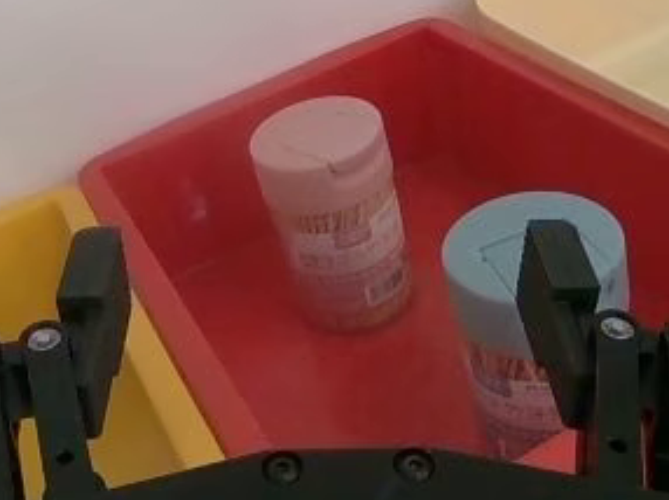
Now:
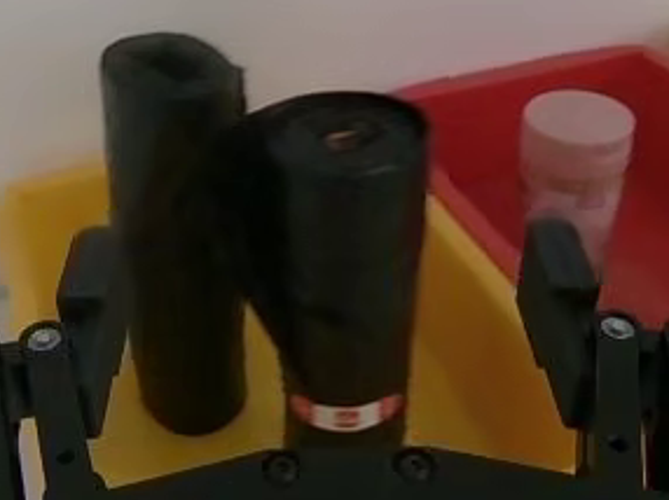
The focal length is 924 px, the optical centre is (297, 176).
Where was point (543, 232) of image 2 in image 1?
on the gripper
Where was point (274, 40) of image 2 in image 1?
out of view
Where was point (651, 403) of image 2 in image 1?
on the gripper
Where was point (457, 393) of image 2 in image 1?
out of view
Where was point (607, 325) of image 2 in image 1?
on the gripper
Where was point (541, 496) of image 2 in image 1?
on the gripper
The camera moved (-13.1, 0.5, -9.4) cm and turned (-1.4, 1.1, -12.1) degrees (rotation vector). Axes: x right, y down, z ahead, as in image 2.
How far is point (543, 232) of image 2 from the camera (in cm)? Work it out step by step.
In image 1: it moves with the camera, so can't triangulate
Depth by eye ~ 16.9 cm
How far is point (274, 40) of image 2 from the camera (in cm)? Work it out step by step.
In image 1: out of view, so can't triangulate
Depth by eye ~ 44.9 cm
